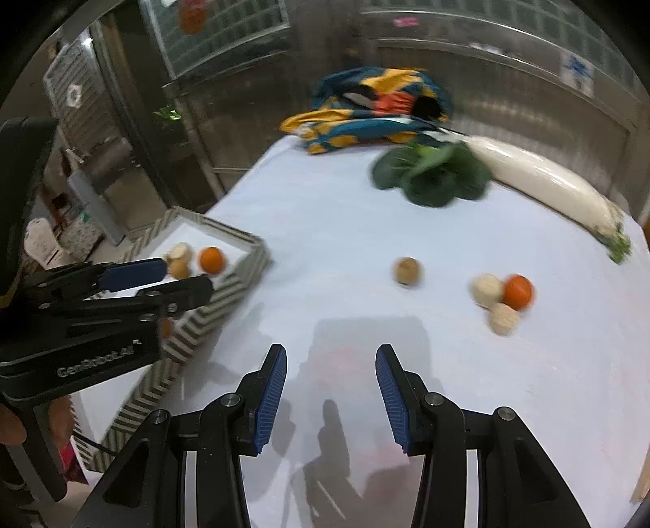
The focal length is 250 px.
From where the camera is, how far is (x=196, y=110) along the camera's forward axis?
2.405ft

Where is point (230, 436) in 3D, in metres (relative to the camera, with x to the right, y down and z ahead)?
(-0.029, 0.044, 0.062)

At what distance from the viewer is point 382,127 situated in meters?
0.357

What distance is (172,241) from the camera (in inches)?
13.28

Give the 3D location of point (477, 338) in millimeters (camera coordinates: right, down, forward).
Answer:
(127, 42, 181)

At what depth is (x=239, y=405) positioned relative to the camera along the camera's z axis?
0.073m

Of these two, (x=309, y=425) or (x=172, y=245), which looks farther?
(x=172, y=245)

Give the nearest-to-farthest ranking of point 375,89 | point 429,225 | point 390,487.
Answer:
point 390,487, point 429,225, point 375,89

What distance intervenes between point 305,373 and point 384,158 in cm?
29.2

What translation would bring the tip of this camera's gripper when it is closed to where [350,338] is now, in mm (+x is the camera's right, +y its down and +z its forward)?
(19, 5, 75)

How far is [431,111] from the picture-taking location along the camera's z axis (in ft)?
1.202

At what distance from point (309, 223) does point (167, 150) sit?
6.060 feet

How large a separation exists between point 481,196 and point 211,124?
998 millimetres

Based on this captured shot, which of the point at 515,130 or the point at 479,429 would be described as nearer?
the point at 479,429

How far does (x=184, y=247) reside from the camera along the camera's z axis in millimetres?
287

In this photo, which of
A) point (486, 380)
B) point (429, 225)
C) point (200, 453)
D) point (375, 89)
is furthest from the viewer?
point (375, 89)

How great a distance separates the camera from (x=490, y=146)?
0.863 feet

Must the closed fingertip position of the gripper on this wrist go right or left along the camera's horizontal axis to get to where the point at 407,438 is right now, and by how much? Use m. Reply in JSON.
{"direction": "right", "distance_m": 0.024}

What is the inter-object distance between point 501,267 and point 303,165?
0.347 metres

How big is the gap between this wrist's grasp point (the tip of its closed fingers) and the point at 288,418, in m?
0.083

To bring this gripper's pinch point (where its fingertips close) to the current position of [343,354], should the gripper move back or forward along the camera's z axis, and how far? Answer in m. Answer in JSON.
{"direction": "forward", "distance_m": 0.068}

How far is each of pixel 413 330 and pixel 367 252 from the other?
0.098 metres

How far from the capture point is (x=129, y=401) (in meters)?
0.156

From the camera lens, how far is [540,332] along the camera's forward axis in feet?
0.550

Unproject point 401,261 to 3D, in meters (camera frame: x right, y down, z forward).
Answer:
(0.066, -0.024, 0.215)

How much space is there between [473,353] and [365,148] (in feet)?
1.263

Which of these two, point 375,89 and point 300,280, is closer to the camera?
point 300,280
